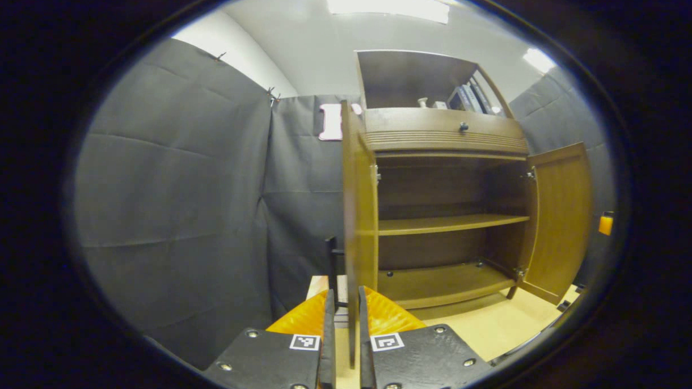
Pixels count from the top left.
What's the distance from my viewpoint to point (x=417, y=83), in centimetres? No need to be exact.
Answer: 76cm.
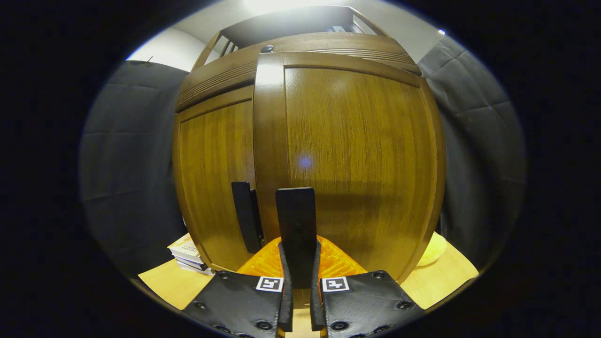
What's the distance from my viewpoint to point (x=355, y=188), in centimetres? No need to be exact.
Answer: 19cm.
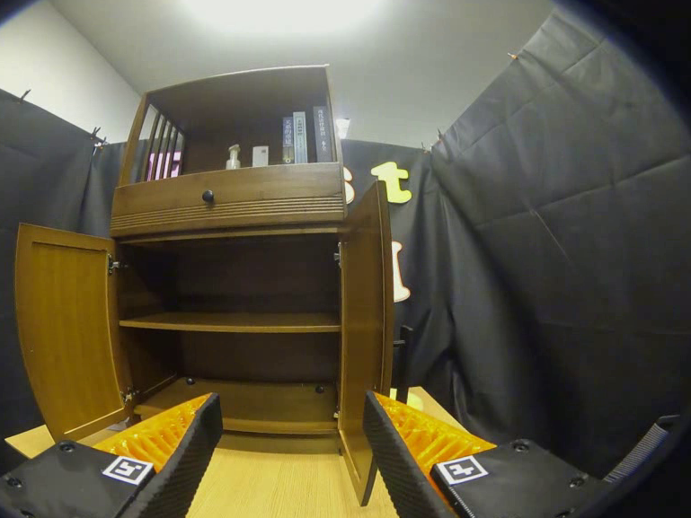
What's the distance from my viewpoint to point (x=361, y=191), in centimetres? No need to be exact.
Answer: 144cm.
